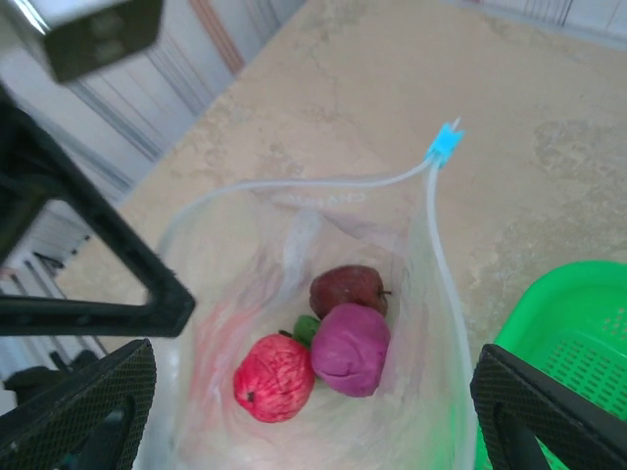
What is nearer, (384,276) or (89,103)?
(384,276)

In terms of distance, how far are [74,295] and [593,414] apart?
2.110 ft

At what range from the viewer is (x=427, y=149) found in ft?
1.63

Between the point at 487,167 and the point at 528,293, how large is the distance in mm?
202

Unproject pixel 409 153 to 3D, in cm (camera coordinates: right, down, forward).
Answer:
(12.8, -10.3, 50.1)

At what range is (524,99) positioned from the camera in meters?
0.49

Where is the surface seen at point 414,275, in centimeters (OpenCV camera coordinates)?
(11.5, 4.8, 42.9)

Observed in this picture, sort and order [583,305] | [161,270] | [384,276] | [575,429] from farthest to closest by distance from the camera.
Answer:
[384,276] > [583,305] > [161,270] > [575,429]

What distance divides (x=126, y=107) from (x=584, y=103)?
642 millimetres

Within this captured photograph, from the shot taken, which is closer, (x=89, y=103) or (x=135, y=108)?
(x=89, y=103)

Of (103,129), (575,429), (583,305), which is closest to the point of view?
(575,429)

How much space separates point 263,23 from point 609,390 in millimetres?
739

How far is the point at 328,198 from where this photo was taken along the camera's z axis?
0.50m

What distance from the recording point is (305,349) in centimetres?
35.7

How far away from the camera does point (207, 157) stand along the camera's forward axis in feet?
1.96

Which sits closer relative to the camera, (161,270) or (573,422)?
(573,422)

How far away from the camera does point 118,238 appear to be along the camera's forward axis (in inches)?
4.82

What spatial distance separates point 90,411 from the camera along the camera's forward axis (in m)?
0.07

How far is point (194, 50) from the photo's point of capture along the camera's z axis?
643mm

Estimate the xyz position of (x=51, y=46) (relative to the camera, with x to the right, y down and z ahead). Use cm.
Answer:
(-7.6, -5.4, 11.1)

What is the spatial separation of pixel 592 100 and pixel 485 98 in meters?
0.12

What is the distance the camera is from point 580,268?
31.2 centimetres

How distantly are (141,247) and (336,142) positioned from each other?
1.458 ft
